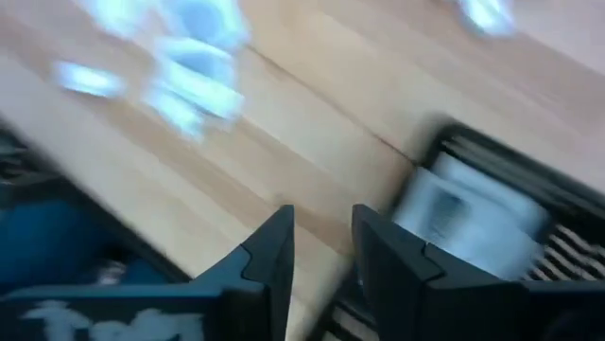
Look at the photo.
1. Compare pixel x=117, y=177 with the black tray at pixel x=564, y=250: which one is closer to the camera?
black tray at pixel x=564, y=250
2. Which is nearest the camera out of pixel x=216, y=60 and pixel x=112, y=134?
pixel x=216, y=60
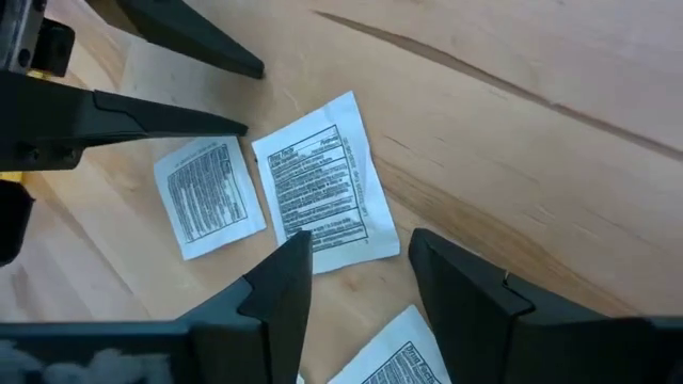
3. Compare pixel x=304, y=202 with pixel x=603, y=122: which one is closer to the camera?
pixel x=603, y=122
4. Which is nearest the camera out of pixel x=42, y=102 and pixel x=593, y=95?
pixel x=593, y=95
